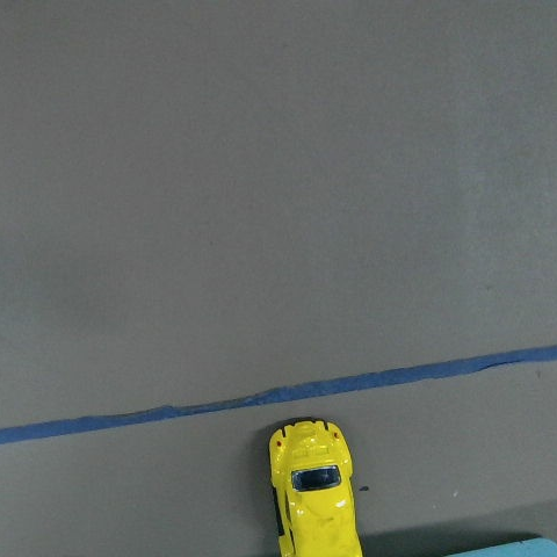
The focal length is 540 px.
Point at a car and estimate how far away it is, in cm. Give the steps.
Pixel: (309, 451)
Edge pixels: (273, 494), (351, 486)
Span in pixels = sqrt((351 - 273)^2 + (494 - 486)^2) = 78 px
Real span ≈ 4.5 cm
Depth = focal length * real span / span in pixels = 540 * 4.5 / 78 = 31.2 cm
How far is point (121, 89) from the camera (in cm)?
27.6
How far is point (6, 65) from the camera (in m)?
0.27
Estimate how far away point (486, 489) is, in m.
0.33
